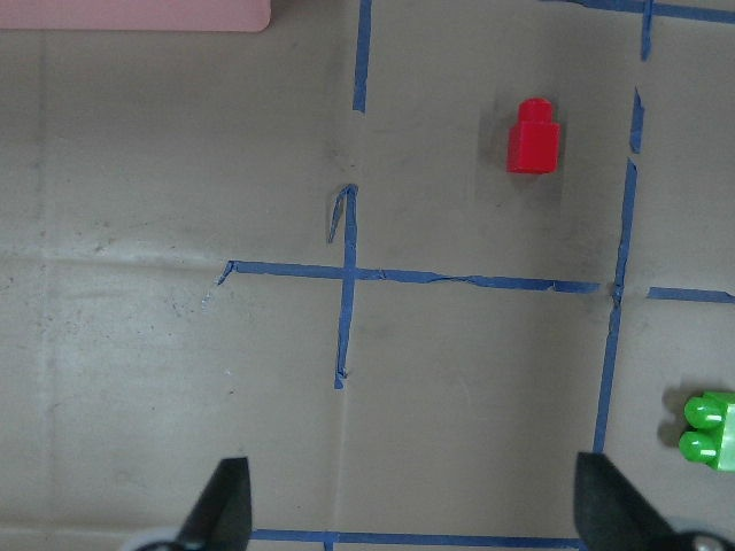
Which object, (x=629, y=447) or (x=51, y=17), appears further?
(x=629, y=447)

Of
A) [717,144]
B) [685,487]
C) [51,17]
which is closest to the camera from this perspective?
[51,17]

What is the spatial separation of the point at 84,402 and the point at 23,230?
15.2 centimetres

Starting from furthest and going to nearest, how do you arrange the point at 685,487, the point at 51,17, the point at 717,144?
the point at 685,487, the point at 717,144, the point at 51,17

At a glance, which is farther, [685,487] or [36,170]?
[685,487]

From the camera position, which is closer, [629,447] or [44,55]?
[44,55]

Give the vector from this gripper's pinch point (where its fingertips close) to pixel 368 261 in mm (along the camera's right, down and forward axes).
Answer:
(-13, -70, 295)

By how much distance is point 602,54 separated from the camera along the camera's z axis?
446 mm

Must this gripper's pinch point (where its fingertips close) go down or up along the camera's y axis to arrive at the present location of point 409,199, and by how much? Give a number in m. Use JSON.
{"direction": "up", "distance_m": 0.122}

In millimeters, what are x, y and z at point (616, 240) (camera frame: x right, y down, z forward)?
(214, -31, 465)

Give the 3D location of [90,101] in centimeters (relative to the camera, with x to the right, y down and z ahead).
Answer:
(-22.5, -14.0, 42.8)

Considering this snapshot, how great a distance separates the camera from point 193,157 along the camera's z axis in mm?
437

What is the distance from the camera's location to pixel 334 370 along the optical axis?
1.523 feet

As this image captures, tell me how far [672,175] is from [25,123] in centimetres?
54.0

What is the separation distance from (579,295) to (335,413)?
9.35 inches

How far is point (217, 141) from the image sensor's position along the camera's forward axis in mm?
437

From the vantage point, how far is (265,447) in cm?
46.9

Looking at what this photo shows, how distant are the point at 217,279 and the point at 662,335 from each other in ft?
1.292

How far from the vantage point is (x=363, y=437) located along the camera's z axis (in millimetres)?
473

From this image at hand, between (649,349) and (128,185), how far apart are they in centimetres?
47.2

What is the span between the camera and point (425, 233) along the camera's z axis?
455 mm

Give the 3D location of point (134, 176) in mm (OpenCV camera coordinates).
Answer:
(-192, -81, 436)

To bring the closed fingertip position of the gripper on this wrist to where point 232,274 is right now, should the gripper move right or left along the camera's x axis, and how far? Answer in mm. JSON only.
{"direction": "left", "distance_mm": 127}

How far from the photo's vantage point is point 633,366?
47.9 cm

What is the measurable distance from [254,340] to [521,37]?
0.338 m

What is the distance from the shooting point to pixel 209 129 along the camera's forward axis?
435mm

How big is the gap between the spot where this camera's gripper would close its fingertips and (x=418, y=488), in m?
0.349
